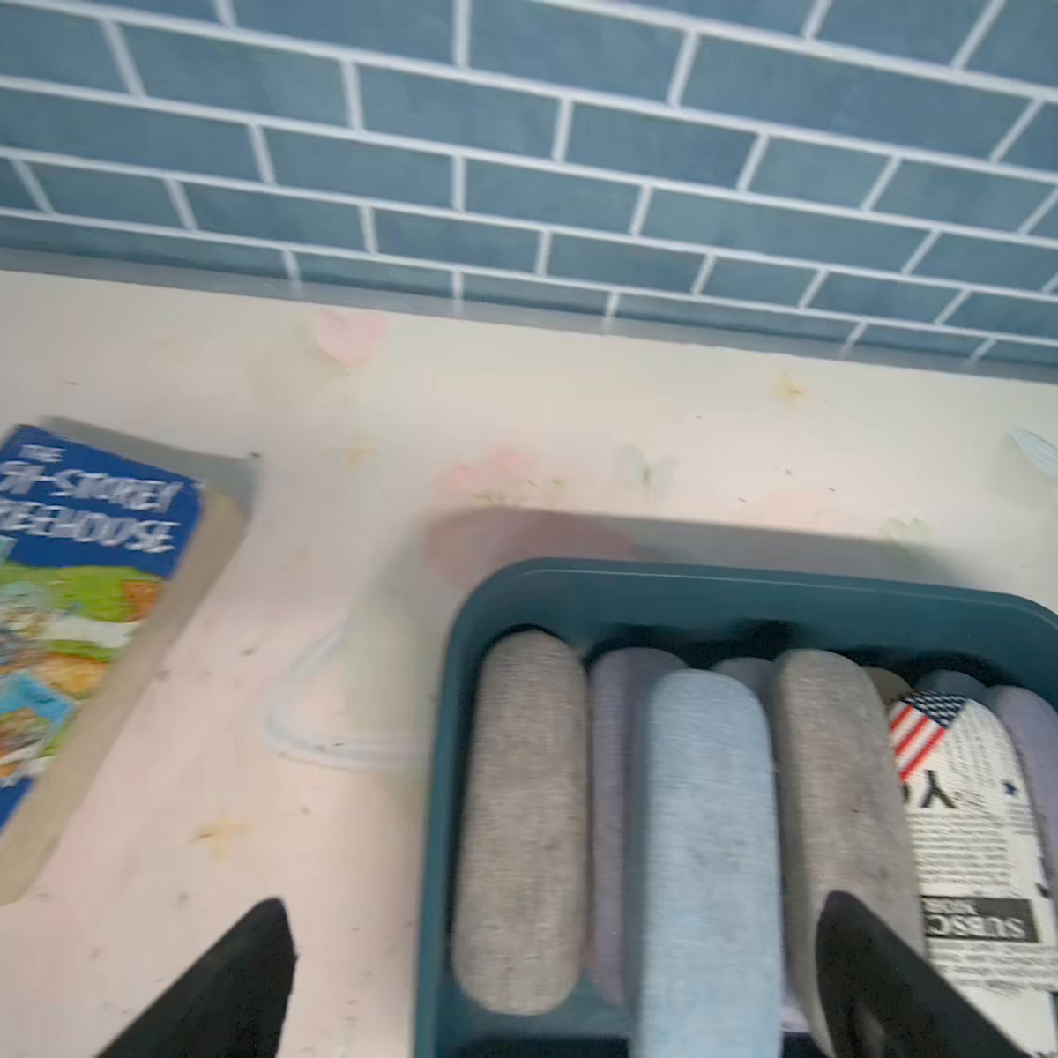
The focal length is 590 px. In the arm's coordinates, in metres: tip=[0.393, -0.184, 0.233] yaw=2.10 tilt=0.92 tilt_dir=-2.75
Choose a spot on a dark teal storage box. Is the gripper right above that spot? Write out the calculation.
Dark teal storage box: at (698, 611)
Spot straight below the gripper: (476, 872)
Offset right in the image ≈ 0.114 m
Offset up in the image ≈ 0.119 m
Image right, in the arm's axes = (cos(yaw), sin(yaw)) = (cos(2.10), sin(2.10)) = (-0.505, 0.863)
Image up, in the arm's axes = (-sin(yaw), cos(yaw)) = (-0.863, -0.505)
Move = offset right × image right + offset up × image up = 0.114 × (-0.505, 0.863) + 0.119 × (-0.863, -0.505) = (-0.160, 0.038) m
Goal = tip + move = (0.393, -0.184) + (-0.160, 0.038) = (0.233, -0.146) m
Distance to move = √((-0.160)² + 0.038²) = 0.164 m
Lined up (within 0.02 m)? 0.164 ≥ 0.02, so no
